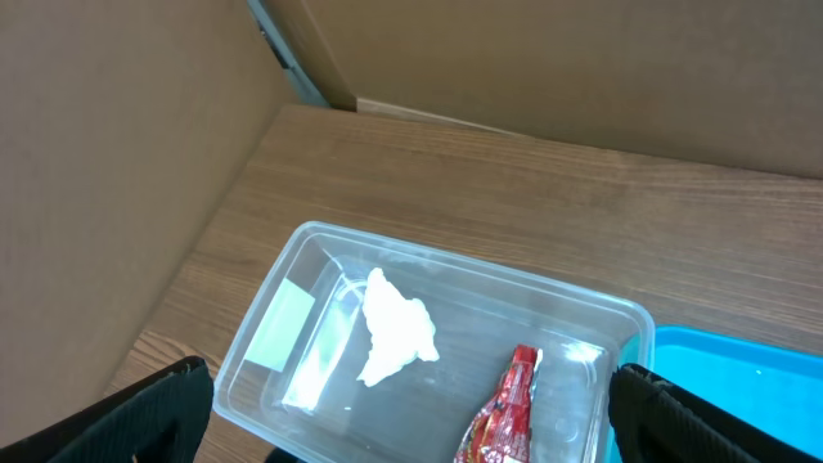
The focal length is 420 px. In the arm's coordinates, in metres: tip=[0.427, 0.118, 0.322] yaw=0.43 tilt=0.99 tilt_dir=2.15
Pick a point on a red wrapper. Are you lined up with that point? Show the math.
Red wrapper: pixel (498, 435)
Where the gripper would land, going straight down: (484, 445)
Gap right in the picture ≈ 0.011 m
Gap up in the picture ≈ 0.008 m
Picture right, in the arm's axes = (cos(yaw), sin(yaw)) = (cos(0.43), sin(0.43)) = (0.909, 0.417)
Picture up, in the arm's axes = (-sin(yaw), cos(yaw)) = (-0.417, 0.909)
Move = gap right × picture right + gap up × picture up = 0.011 × (0.909, 0.417) + 0.008 × (-0.417, 0.909) = (0.007, 0.012) m
Goal = tip + move = (0.427, 0.118) + (0.007, 0.012) = (0.434, 0.130) m
Distance to move = √(0.007² + 0.012²) = 0.014 m
Lined up (within 0.02 m)? 0.014 < 0.02, so yes
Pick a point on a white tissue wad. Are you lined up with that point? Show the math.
White tissue wad: pixel (399, 322)
Where the gripper would land, going straight down: (484, 445)
Gap right in the picture ≈ -0.071 m
Gap up in the picture ≈ 0.104 m
Picture right, in the arm's axes = (cos(yaw), sin(yaw)) = (cos(0.43), sin(0.43)) = (0.909, 0.417)
Picture up, in the arm's axes = (-sin(yaw), cos(yaw)) = (-0.417, 0.909)
Move = gap right × picture right + gap up × picture up = -0.071 × (0.909, 0.417) + 0.104 × (-0.417, 0.909) = (-0.108, 0.065) m
Goal = tip + move = (0.427, 0.118) + (-0.108, 0.065) = (0.319, 0.183) m
Distance to move = √((-0.108)² + 0.065²) = 0.126 m
Lined up (within 0.02 m)? 0.126 ≥ 0.02, so no
